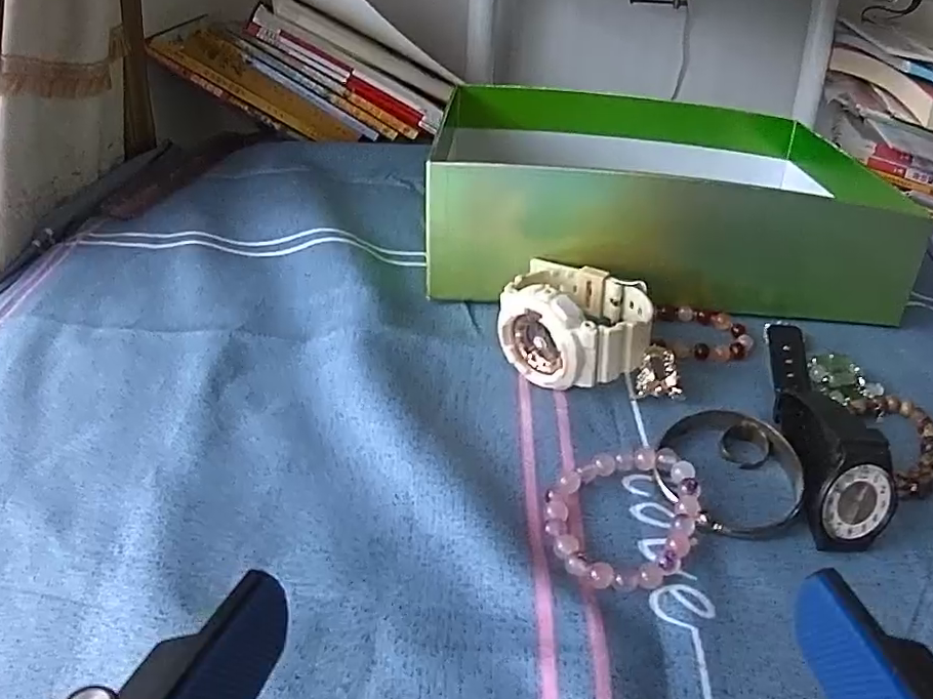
Q: Starting from the middle of the photo, should the arm slide right or left to avoid the green box seen at (x=723, y=209)?
(A) right
(B) left
A: B
Q: Which half of the frame is the better place to drop a tool that must not touch the part of the green box seen at (x=723, y=209), right or left?
(A) right
(B) left
A: B
